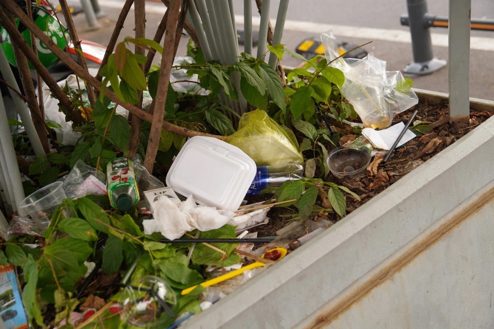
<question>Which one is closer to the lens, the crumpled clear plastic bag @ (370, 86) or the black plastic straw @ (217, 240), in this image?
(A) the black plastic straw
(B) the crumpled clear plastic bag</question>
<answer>(A)</answer>
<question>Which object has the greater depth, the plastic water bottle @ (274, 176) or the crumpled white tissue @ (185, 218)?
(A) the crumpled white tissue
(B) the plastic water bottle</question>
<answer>(B)</answer>
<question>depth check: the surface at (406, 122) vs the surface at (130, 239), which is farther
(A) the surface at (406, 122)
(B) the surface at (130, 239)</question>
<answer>(A)</answer>
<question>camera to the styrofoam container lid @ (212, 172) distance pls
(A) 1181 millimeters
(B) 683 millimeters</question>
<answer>(A)</answer>
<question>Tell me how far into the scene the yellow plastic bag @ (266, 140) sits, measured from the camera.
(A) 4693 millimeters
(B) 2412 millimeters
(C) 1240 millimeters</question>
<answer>(C)</answer>
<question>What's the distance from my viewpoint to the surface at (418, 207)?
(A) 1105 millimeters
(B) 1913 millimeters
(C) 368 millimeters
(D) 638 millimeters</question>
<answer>(A)</answer>
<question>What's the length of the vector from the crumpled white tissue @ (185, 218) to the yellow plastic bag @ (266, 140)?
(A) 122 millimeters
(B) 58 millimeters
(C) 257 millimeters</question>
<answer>(C)</answer>
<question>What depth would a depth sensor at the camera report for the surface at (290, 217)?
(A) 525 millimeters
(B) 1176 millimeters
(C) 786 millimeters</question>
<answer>(B)</answer>
